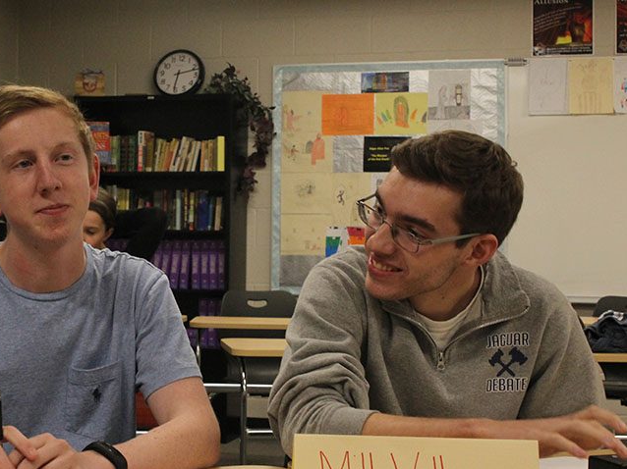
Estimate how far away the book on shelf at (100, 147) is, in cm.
581.2
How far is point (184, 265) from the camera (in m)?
5.844
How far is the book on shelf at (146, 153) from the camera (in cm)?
582.0
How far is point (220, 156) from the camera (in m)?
5.703
